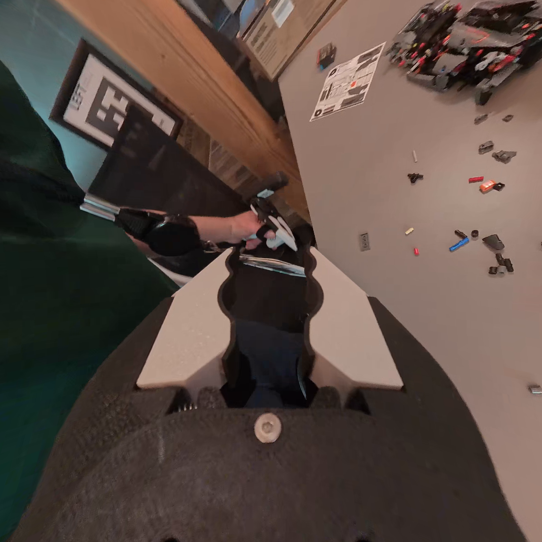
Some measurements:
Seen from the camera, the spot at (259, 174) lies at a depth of 106.8 cm.
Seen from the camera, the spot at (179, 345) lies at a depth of 7.2 cm.
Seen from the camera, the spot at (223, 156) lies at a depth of 265.7 cm.
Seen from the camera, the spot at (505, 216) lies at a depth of 29.0 cm.
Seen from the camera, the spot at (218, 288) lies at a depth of 9.6 cm.
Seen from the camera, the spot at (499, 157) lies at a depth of 30.9 cm.
